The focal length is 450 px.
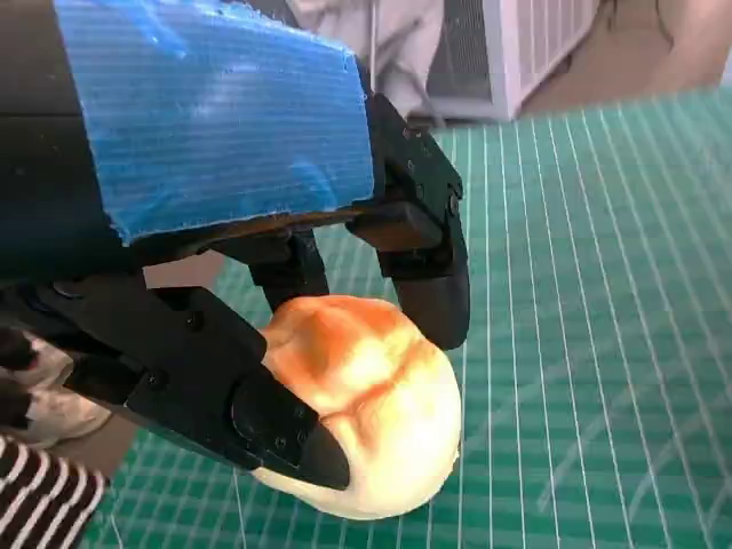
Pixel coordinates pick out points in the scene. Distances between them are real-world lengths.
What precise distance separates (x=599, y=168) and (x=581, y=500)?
0.17 metres

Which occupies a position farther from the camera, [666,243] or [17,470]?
[17,470]

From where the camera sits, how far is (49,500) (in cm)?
41.0

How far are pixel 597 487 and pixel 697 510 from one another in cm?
2.5

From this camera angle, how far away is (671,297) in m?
0.17

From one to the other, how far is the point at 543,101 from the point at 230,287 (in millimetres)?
1603

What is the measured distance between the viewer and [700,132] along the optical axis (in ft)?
0.76

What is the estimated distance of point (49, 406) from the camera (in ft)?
3.92

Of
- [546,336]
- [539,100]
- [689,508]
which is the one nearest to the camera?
[689,508]

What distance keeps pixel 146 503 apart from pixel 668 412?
19.6cm

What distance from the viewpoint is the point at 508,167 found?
25.8 centimetres

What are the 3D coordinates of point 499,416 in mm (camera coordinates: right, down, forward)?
(49, 51, 162)

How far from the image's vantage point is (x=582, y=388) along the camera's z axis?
16.0 cm

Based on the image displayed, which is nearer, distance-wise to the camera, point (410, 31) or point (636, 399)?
point (636, 399)

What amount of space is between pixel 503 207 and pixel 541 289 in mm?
59

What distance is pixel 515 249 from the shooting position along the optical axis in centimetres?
21.4

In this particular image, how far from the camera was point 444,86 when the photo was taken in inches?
61.91

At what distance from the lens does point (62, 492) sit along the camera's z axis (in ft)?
1.39

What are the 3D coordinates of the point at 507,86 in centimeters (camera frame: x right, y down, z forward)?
(46.3, -62.0, 144.7)

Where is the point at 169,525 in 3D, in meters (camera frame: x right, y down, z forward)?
(-0.074, 0.095, 0.170)

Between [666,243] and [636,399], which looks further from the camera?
[666,243]

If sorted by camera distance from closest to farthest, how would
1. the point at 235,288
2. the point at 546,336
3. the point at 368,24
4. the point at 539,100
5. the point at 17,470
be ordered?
the point at 546,336, the point at 235,288, the point at 17,470, the point at 368,24, the point at 539,100

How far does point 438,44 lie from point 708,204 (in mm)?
1463
